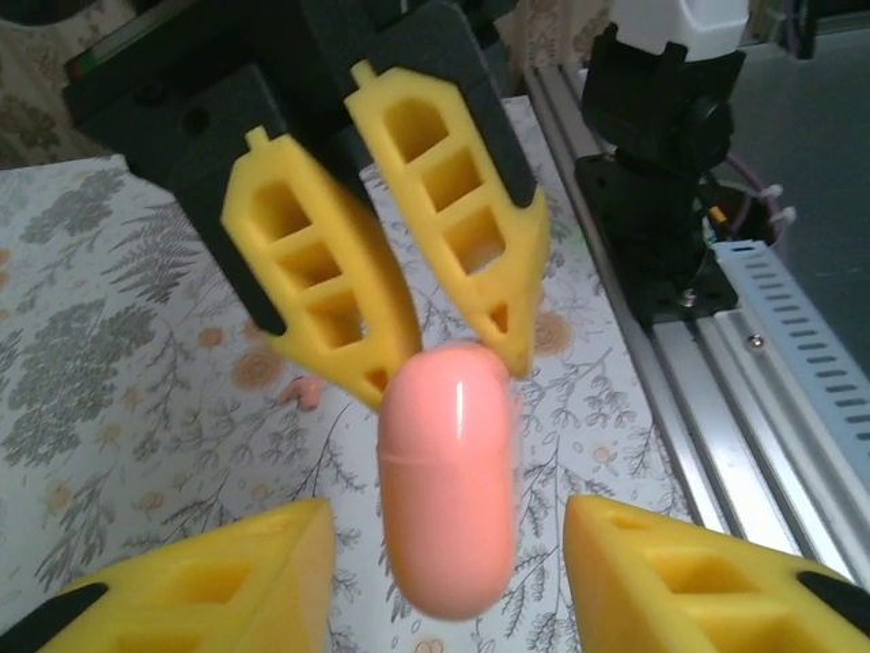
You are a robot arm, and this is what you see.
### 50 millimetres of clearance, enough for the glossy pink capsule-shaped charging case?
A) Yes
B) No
A)

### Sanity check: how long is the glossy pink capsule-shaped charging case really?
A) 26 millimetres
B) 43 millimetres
B)

